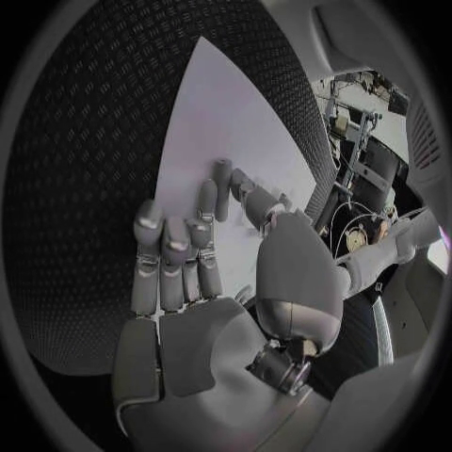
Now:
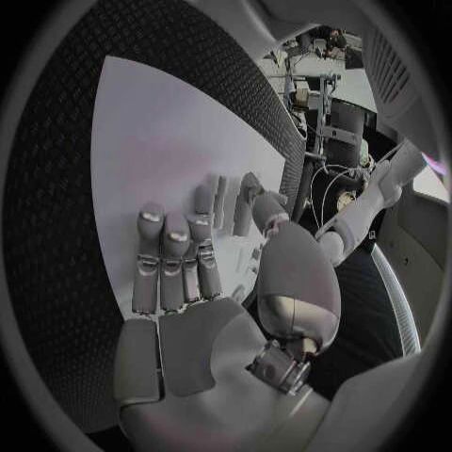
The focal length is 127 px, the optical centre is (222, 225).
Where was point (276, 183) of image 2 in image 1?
[303, 203]
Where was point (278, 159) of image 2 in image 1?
[310, 181]
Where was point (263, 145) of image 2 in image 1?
[301, 164]
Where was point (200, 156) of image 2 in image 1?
[250, 157]
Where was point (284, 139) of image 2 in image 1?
[319, 162]
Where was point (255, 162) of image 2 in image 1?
[291, 177]
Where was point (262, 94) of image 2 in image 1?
[309, 117]
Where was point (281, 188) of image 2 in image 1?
[306, 209]
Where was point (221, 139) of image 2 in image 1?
[270, 148]
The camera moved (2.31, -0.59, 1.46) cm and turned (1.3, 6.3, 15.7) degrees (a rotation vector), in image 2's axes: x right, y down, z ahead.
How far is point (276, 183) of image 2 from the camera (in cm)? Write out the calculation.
In image 1: (303, 203)
Lens distortion: too large to triangulate
Depth by eye ≈ 30.5 cm
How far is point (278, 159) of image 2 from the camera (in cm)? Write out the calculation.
In image 1: (310, 181)
Lens distortion: too large to triangulate
Depth by eye ≈ 27.8 cm
